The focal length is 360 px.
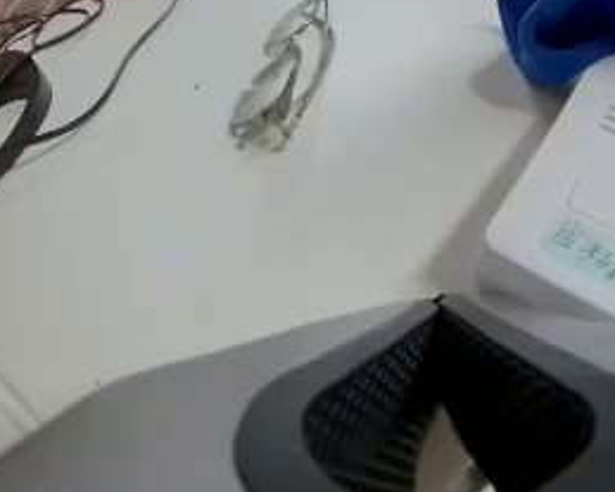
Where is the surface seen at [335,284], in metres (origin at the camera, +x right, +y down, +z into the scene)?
(0.010, 0.014, 0.133)

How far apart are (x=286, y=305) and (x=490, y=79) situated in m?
0.15

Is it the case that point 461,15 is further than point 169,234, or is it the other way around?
point 461,15

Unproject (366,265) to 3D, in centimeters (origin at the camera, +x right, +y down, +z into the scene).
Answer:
(2.1, 0.7, 13.2)

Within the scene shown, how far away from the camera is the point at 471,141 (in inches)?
5.60

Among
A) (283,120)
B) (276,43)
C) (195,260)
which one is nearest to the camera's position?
(195,260)

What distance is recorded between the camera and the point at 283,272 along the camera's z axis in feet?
0.46

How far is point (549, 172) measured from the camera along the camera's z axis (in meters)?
0.09

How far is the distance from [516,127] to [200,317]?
154mm

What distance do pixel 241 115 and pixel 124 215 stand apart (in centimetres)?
7.6

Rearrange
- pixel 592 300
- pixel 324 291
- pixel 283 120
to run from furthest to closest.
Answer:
pixel 283 120, pixel 324 291, pixel 592 300

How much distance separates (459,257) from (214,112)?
0.15 m

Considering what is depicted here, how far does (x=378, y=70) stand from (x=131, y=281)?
160mm

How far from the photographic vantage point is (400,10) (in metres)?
0.21

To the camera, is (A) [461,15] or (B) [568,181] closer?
(B) [568,181]

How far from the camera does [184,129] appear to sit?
7.81 inches

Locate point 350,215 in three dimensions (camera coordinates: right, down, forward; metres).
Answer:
(0.016, -0.012, 0.144)

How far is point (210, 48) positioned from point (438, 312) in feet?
0.78

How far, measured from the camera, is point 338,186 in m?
0.15

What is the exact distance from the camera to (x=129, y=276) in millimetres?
160

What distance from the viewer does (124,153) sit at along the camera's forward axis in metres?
0.20

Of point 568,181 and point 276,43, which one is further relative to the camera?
point 276,43

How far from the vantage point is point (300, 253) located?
0.469ft
